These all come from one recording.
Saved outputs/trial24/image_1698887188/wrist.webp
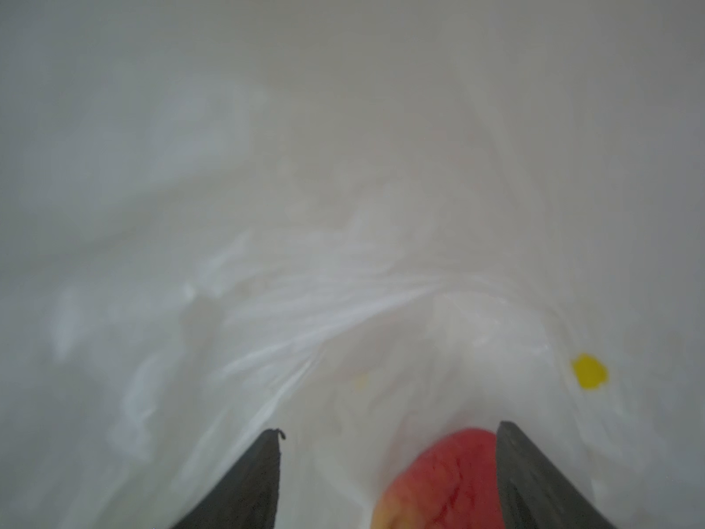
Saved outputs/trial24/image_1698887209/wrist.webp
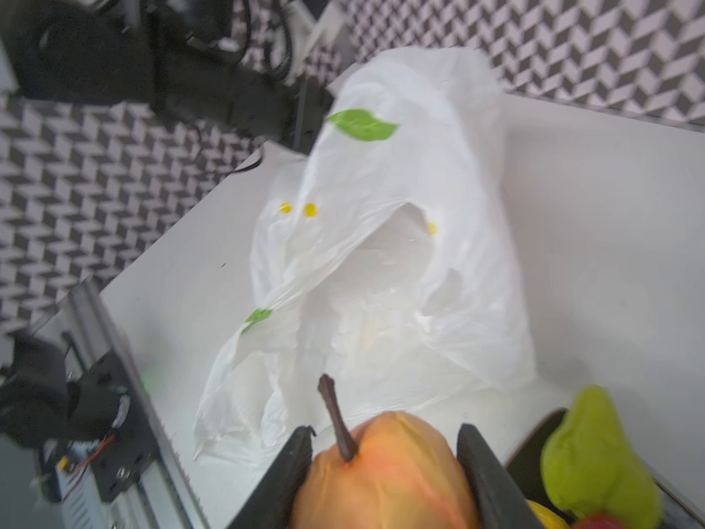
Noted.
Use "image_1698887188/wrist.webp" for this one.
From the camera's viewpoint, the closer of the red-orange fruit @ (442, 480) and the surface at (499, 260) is the red-orange fruit @ (442, 480).
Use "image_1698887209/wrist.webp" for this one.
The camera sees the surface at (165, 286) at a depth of 536 millimetres.
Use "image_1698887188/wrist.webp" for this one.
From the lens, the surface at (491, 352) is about 176 millimetres away.
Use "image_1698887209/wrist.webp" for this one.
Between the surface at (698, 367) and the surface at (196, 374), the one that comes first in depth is the surface at (698, 367).
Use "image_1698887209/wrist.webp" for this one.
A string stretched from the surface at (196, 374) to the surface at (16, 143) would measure 420 millimetres.
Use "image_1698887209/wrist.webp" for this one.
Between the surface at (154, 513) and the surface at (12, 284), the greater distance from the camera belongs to the surface at (12, 284).
